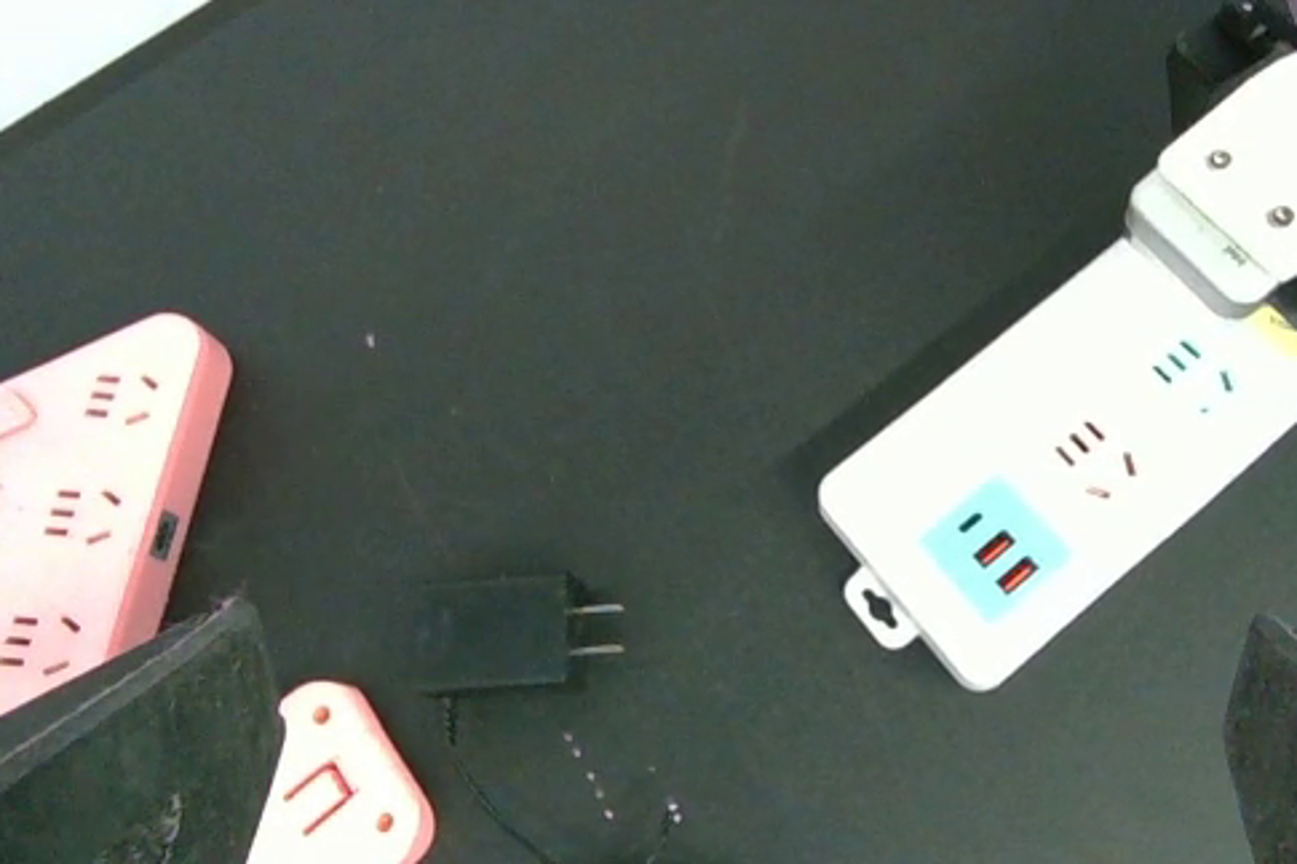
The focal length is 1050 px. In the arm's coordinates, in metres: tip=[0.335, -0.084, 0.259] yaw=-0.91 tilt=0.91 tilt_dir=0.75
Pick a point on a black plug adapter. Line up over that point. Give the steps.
Black plug adapter: pixel (514, 632)
Spot straight below the gripper: (852, 792)
Gap right in the picture ≈ -0.102 m
Gap up in the picture ≈ 0.044 m
Picture right, in the arm's axes = (cos(yaw), sin(yaw)) = (cos(-0.91), sin(-0.91)) = (0.614, -0.790)
Picture up, in the arm's axes = (-sin(yaw), cos(yaw)) = (0.790, 0.614)
Move = gap right * picture right + gap up * picture up = -0.102 * (0.614, -0.790) + 0.044 * (0.790, 0.614) = (-0.028, 0.108) m
New position = tip + move = (0.335, -0.084) + (-0.028, 0.108) = (0.307, 0.024) m
Length of the move = sqrt((-0.028)^2 + 0.108^2) = 0.112 m
Lined up before the move (within 0.02 m)? 0.112 >= 0.02, so no
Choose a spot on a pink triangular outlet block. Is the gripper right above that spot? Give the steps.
Pink triangular outlet block: pixel (44, 493)
Spot straight below the gripper: (852, 792)
Gap right in the picture ≈ -0.268 m
Gap up in the picture ≈ 0.089 m
Picture right, in the arm's axes = (cos(yaw), sin(yaw)) = (cos(-0.91), sin(-0.91)) = (0.614, -0.790)
Picture up, in the arm's axes = (-sin(yaw), cos(yaw)) = (0.790, 0.614)
Move = gap right * picture right + gap up * picture up = -0.268 * (0.614, -0.790) + 0.089 * (0.790, 0.614) = (-0.094, 0.266) m
New position = tip + move = (0.335, -0.084) + (-0.094, 0.266) = (0.241, 0.182) m
Length of the move = sqrt((-0.094)^2 + 0.266^2) = 0.282 m
Lined up (within 0.02 m)? 0.282 >= 0.02, so no
